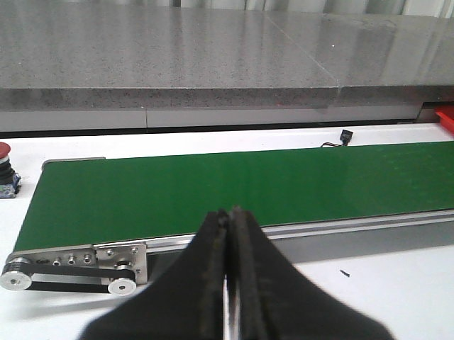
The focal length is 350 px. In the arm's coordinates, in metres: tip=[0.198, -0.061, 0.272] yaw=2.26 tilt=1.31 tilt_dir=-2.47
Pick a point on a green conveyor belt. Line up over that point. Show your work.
Green conveyor belt: at (89, 202)
Where the gripper would land: below the picture
Error right in the picture ~ -0.139 m
Error up in the picture ~ 0.227 m
Picture right, in the arm's axes = (cos(yaw), sin(yaw)) = (cos(2.26), sin(2.26)) = (-0.636, 0.772)
Picture up, in the arm's axes = (-sin(yaw), cos(yaw)) = (-0.772, -0.636)
Move = error right * picture right + error up * picture up = -0.139 * (-0.636, 0.772) + 0.227 * (-0.772, -0.636) = (-0.087, -0.252) m
Target = tip + move = (0.198, -0.061) + (-0.087, -0.252) = (0.111, -0.313) m
Distance to move = sqrt((-0.087)**2 + (-0.252)**2) = 0.267 m
Already lined up (within 0.02 m)? 0.267 >= 0.02, so no
